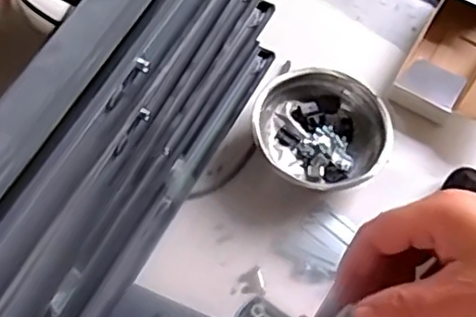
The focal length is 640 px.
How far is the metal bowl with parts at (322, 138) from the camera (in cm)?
89.3
